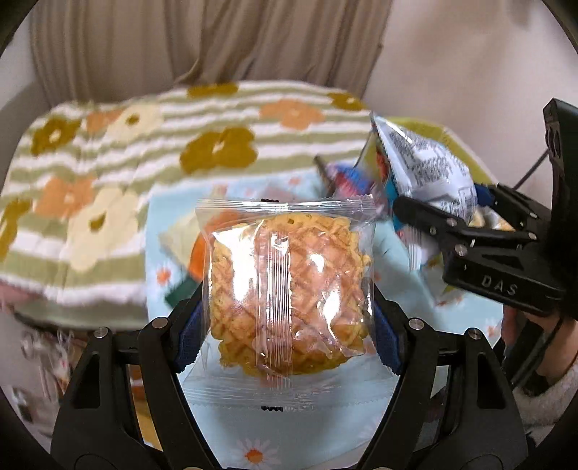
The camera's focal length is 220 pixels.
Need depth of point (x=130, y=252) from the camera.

42.8 centimetres.

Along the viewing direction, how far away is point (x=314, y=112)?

97.0 centimetres.

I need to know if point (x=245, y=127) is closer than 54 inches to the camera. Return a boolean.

True

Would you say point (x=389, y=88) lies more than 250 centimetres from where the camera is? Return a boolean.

False

